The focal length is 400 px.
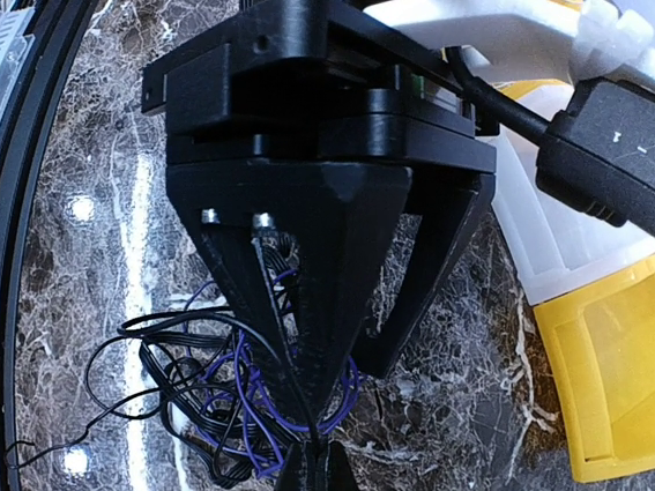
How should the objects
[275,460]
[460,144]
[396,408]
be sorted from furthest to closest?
[396,408], [275,460], [460,144]

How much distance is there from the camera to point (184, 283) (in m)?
0.221

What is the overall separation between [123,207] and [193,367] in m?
0.113

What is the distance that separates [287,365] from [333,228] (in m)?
0.050

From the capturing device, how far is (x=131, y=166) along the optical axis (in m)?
0.241

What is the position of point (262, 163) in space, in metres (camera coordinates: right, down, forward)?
(-0.014, -0.018, 0.082)

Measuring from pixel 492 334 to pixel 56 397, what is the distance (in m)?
0.275

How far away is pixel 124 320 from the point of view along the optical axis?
0.685 ft

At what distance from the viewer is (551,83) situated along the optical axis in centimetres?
21.0

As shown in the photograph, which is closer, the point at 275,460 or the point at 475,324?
the point at 275,460

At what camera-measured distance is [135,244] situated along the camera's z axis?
0.736ft

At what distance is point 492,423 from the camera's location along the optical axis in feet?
0.707

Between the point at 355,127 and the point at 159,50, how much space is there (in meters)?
0.286

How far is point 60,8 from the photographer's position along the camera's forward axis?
0.288 m

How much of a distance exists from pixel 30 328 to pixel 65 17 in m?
0.298

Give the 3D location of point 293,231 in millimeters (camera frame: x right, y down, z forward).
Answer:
(-7, -3, 85)

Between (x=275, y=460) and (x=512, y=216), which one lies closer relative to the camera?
(x=275, y=460)

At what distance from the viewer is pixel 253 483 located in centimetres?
18.9

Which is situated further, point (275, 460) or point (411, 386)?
point (411, 386)

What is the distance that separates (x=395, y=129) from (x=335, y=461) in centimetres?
7.0

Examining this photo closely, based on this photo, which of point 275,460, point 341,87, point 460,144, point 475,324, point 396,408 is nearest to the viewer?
point 341,87

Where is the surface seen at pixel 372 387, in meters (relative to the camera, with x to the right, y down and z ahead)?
(0.026, 0.081, 0.215)

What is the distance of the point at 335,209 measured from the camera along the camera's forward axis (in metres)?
0.074
